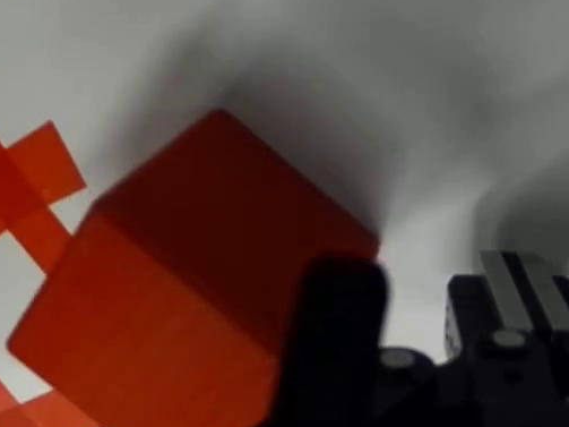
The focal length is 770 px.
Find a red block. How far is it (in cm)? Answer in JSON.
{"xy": [156, 321], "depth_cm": 14.3}
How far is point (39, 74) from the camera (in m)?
0.188
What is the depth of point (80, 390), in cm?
15.8
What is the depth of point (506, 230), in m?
0.170
